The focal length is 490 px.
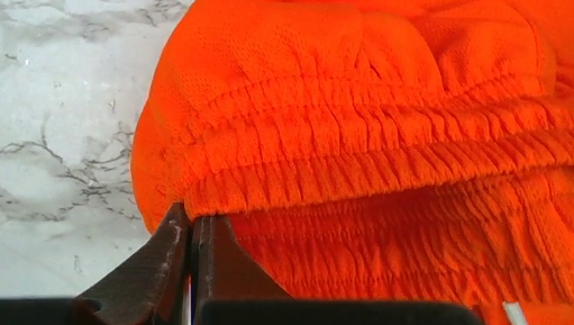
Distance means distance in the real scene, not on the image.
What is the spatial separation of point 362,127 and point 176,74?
2.52 inches

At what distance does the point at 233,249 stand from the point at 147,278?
23mm

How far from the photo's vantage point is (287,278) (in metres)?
0.18

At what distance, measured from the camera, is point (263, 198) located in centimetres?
14.1

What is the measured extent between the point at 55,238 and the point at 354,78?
179 millimetres

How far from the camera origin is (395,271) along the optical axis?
186 mm

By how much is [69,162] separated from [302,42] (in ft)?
0.50

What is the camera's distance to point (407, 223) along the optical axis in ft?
0.60

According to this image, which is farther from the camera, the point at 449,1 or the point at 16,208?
the point at 16,208

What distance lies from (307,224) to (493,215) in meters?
0.06

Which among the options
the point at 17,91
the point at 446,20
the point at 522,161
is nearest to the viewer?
the point at 522,161

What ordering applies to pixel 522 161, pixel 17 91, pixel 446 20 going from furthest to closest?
pixel 17 91 → pixel 446 20 → pixel 522 161

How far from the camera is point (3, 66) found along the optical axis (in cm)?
23.9

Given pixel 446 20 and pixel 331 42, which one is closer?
pixel 331 42

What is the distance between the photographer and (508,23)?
201 mm

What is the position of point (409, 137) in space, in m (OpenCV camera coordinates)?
(0.038, -0.008, 0.159)

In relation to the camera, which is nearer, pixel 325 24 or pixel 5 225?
pixel 325 24

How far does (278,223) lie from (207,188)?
1.87 inches

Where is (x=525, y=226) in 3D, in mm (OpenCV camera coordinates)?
(78, 21, 173)

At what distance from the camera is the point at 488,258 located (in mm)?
178

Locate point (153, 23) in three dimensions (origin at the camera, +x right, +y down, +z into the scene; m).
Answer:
(-0.072, -0.075, 0.252)

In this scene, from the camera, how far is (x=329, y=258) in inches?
7.25

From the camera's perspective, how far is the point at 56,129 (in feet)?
0.80
